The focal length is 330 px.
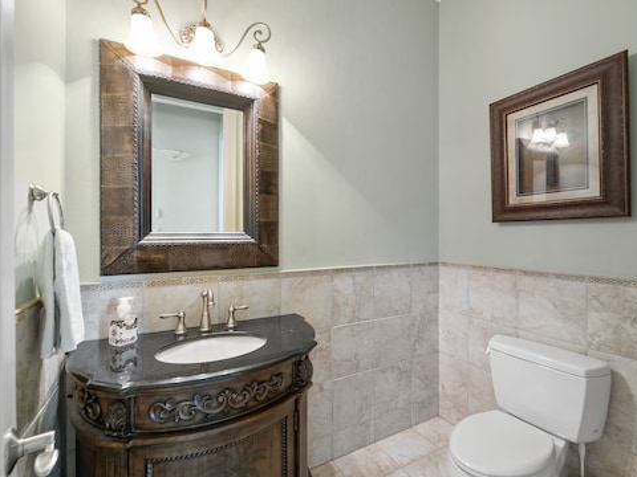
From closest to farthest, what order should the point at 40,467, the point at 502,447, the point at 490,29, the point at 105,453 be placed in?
1. the point at 40,467
2. the point at 105,453
3. the point at 502,447
4. the point at 490,29

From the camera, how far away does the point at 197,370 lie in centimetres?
102

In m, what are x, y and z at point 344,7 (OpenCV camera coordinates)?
(0.15, -1.31, 1.85)

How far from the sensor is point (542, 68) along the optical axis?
5.26 feet

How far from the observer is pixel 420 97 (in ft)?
6.90

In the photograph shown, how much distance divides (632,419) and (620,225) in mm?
802

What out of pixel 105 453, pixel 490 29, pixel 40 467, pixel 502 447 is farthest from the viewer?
pixel 490 29

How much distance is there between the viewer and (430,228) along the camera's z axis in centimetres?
215

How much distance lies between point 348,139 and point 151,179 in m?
1.02

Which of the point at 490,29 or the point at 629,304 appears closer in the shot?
the point at 629,304

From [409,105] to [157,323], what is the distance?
186 cm

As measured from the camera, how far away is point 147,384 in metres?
0.94

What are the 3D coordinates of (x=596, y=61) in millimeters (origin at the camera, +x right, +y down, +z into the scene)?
(1230, -783, 1386)

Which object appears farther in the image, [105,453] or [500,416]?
[500,416]

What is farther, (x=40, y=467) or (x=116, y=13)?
(x=116, y=13)

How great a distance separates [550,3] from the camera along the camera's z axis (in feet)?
5.12

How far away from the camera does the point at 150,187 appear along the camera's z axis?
140cm

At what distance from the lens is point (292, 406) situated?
118 centimetres

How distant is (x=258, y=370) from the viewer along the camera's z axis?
3.51 feet

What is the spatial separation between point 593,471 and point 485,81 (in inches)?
80.2

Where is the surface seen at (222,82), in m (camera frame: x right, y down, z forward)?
(-0.43, -0.71, 1.51)

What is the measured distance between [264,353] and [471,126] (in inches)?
69.6

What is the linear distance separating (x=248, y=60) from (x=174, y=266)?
0.98 m
